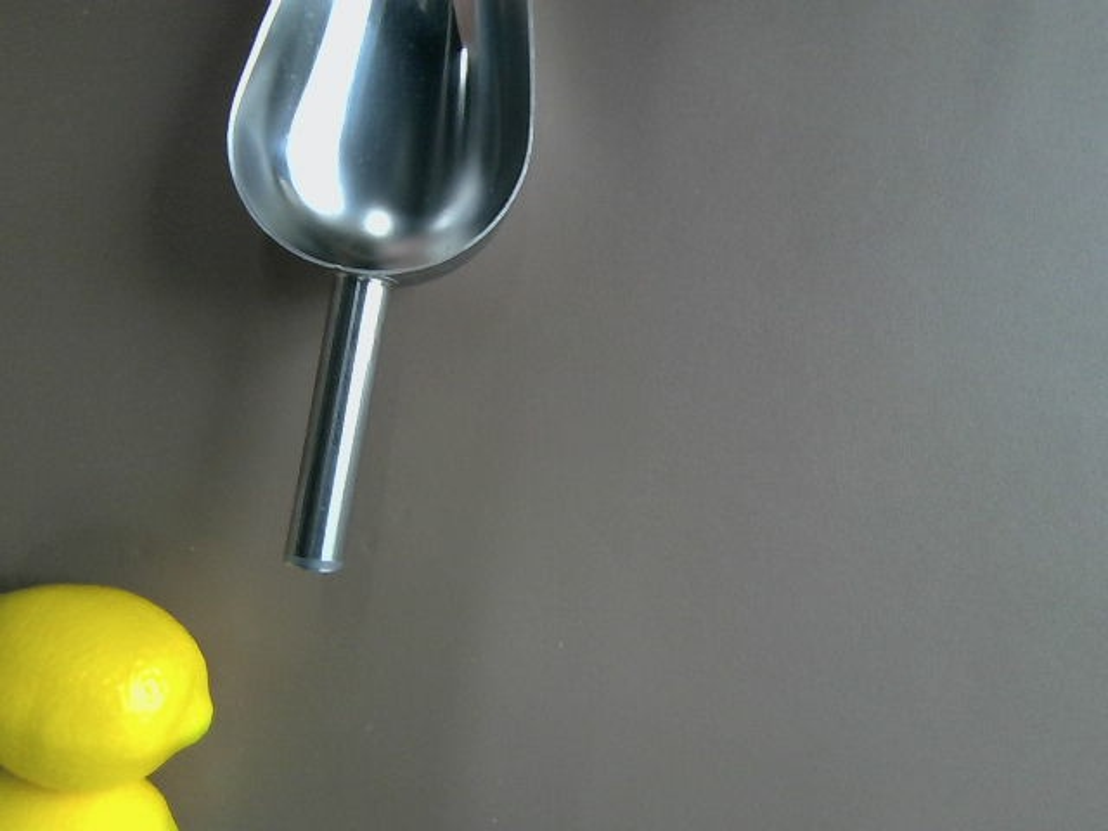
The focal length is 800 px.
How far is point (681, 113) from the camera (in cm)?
29.5
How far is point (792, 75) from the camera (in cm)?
29.3
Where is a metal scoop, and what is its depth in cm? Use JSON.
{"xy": [378, 130], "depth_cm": 28.4}
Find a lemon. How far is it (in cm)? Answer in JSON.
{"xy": [106, 696], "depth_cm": 26.1}
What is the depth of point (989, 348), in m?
0.30
